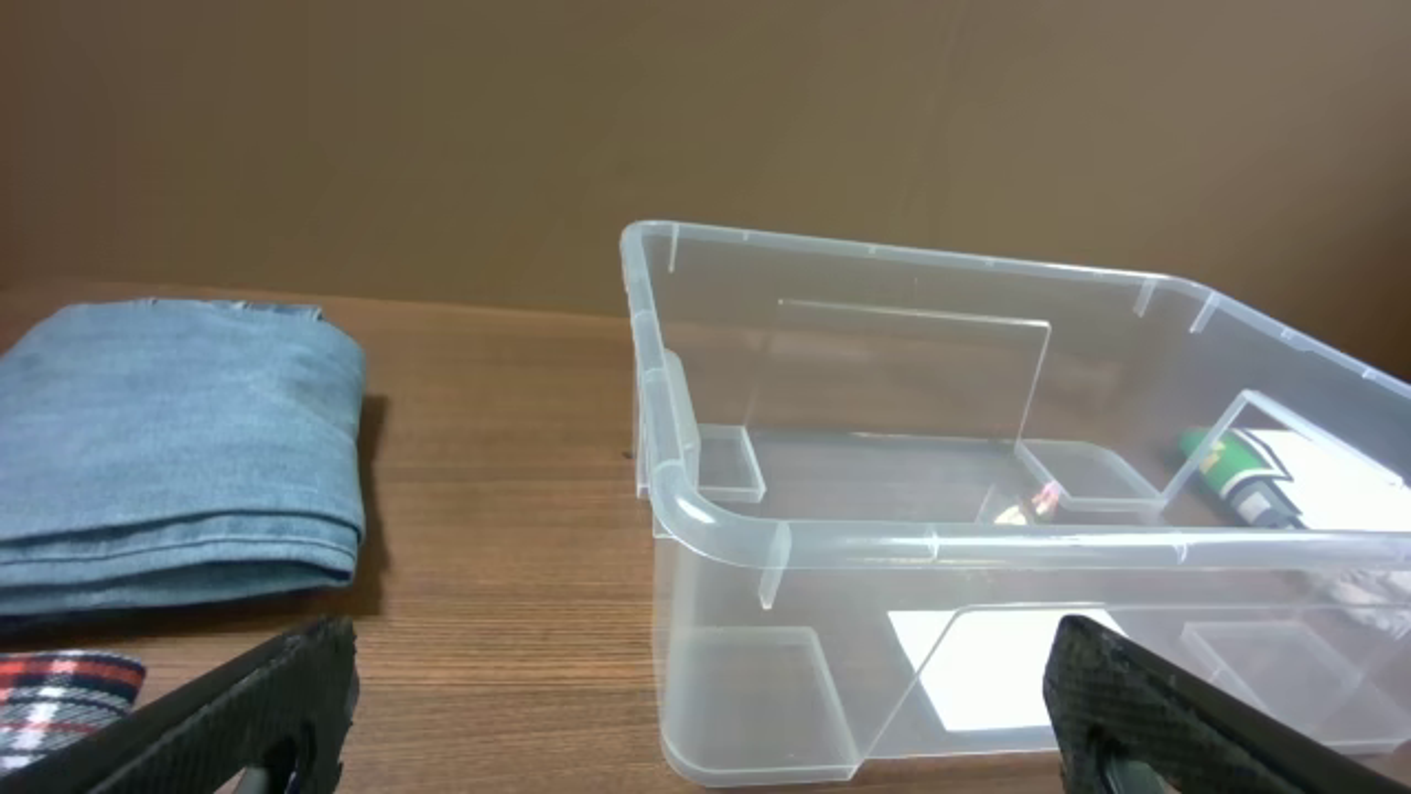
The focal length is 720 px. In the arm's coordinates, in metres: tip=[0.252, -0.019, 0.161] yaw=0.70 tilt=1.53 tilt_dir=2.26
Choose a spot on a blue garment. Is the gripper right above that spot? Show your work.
Blue garment: at (184, 400)
Spot straight below the gripper: below the picture
Gap right in the picture ≈ -0.235 m
Gap up in the picture ≈ 0.228 m
Picture right, in the arm's axes = (cos(yaw), sin(yaw)) = (cos(0.70), sin(0.70)) = (0.765, 0.644)
Picture up, in the arm's axes = (-sin(yaw), cos(yaw)) = (-0.644, 0.765)
Move = gap right · picture right + gap up · picture up = -0.235 · (0.765, 0.644) + 0.228 · (-0.644, 0.765) = (-0.327, 0.023) m
New position = tip + move = (0.252, -0.019) + (-0.327, 0.023) = (-0.075, 0.004) m
Length of the move = √((-0.327)² + 0.023²) = 0.328 m
Lined up (within 0.02 m)? 0.328 ≥ 0.02, so no
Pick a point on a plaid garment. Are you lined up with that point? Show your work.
Plaid garment: at (67, 687)
Spot straight below the gripper: below the picture
Gap right in the picture ≈ -0.174 m
Gap up in the picture ≈ 0.076 m
Picture right, in the arm's axes = (cos(yaw), sin(yaw)) = (cos(0.70), sin(0.70)) = (0.765, 0.644)
Picture up, in the arm's axes = (-sin(yaw), cos(yaw)) = (-0.644, 0.765)
Move = gap right · picture right + gap up · picture up = -0.174 · (0.765, 0.644) + 0.076 · (-0.644, 0.765) = (-0.182, -0.054) m
New position = tip + move = (0.252, -0.019) + (-0.182, -0.054) = (0.070, -0.073) m
Length of the move = √((-0.182)² + (-0.054)²) = 0.190 m
Lined up (within 0.02 m)? 0.190 ≥ 0.02, so no
